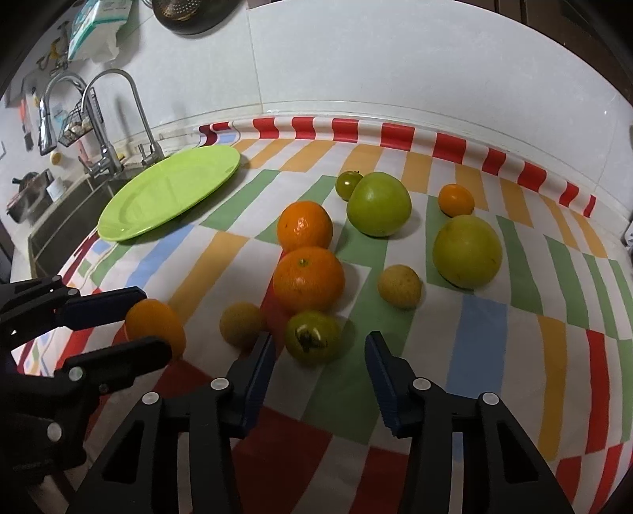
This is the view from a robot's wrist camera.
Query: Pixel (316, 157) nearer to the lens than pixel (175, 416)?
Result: No.
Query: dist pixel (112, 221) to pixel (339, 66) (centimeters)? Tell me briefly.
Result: About 37.3 centimetres apart.
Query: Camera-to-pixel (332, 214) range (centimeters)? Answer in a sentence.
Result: Its depth is about 21.1 centimetres.
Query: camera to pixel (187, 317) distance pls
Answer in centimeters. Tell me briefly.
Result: Roughly 15.2 centimetres from the viewpoint.
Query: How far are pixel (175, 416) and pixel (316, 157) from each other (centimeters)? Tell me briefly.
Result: Around 30.7 centimetres, point to point.
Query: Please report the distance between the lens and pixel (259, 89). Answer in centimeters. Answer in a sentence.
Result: It's 31.3 centimetres away.
